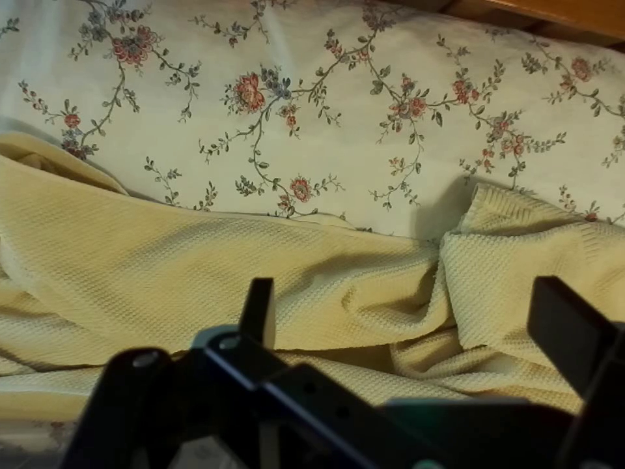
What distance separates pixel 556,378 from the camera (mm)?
The camera is 485 millimetres from pixel 556,378.
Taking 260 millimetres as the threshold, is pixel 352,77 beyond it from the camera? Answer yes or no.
yes
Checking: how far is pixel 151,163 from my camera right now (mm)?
497 millimetres or so.
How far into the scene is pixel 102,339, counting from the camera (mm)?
Maybe 490 millimetres.
